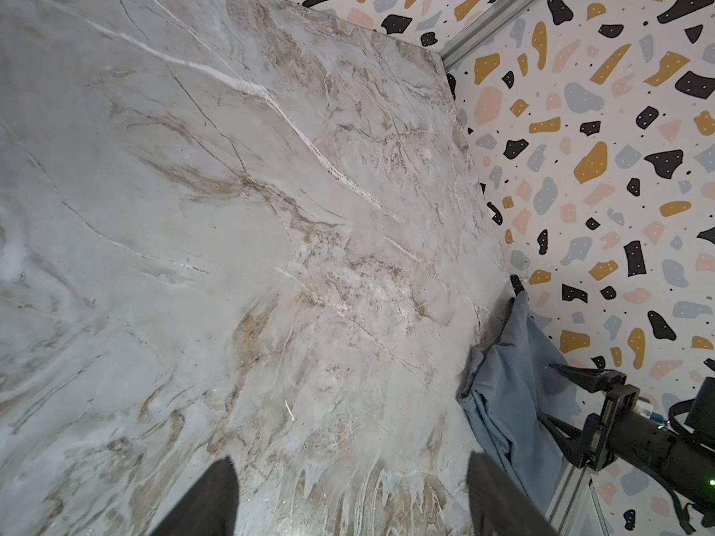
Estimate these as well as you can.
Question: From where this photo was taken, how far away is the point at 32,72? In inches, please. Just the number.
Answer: 9.4

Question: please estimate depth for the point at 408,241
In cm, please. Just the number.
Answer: 46.9

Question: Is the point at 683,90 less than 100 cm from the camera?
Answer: yep

